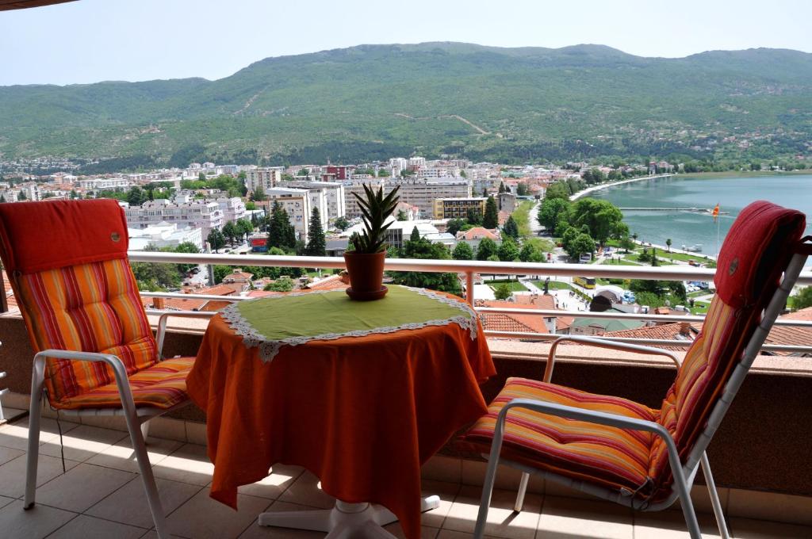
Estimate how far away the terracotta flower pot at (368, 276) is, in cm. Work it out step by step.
Edge pixels: (365, 253), (365, 301)
Real span ≈ 17.4 cm
Apparent span = 301 - 253 = 48 px
Focal length ≈ 580 px
Depth = focal length · real span / apparent span = 580 · 17.4 / 48 = 210.2 cm
